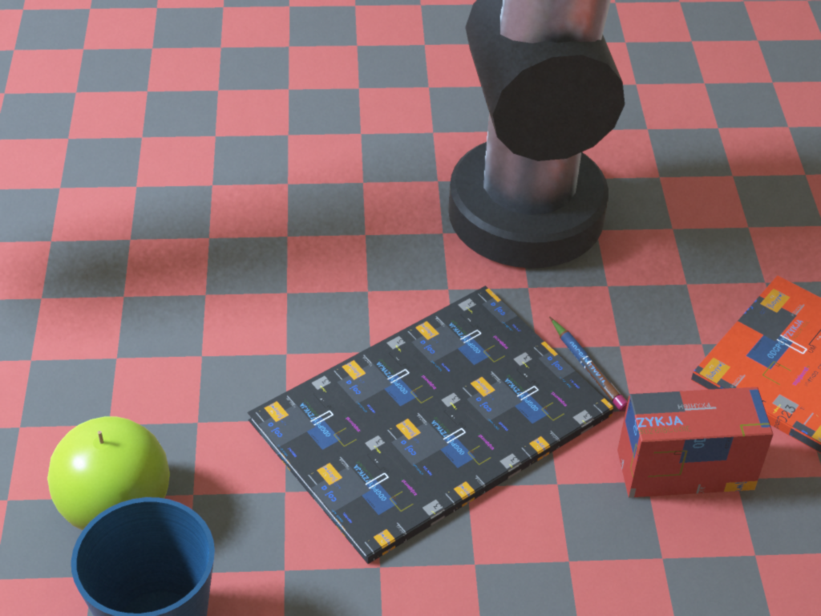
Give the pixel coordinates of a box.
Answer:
[693, 441]

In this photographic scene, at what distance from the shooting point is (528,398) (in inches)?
38.74

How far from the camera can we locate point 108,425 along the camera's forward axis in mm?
887

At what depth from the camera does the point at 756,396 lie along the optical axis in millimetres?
922

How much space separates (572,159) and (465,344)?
0.158m

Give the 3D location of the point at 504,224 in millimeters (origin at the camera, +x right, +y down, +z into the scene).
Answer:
(70, -61, 1063)

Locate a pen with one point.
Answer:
(591, 366)

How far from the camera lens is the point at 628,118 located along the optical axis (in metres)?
1.205

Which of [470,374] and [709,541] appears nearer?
[709,541]

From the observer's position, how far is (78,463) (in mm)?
869

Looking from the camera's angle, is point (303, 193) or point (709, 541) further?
point (303, 193)

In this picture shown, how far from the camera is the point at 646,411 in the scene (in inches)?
35.88

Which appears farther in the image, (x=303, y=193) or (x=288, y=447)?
(x=303, y=193)

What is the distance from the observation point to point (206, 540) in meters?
0.817

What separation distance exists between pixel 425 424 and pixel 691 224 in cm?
29.5

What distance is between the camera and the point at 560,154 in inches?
39.75

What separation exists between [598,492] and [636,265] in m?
0.216

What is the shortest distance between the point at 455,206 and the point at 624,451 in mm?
244

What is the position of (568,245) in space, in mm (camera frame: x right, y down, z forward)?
(117, -46, 1068)
